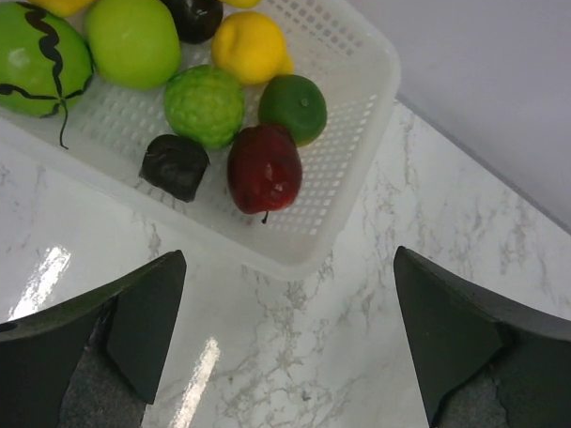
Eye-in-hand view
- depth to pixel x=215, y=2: 34.2 centimetres
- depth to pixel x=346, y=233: 45.4 centimetres
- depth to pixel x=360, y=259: 46.0 centimetres
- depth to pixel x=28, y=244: 32.2 centimetres
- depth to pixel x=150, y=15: 29.3 centimetres
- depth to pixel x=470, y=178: 55.3 centimetres
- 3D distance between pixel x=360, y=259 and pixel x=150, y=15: 33.9 centimetres
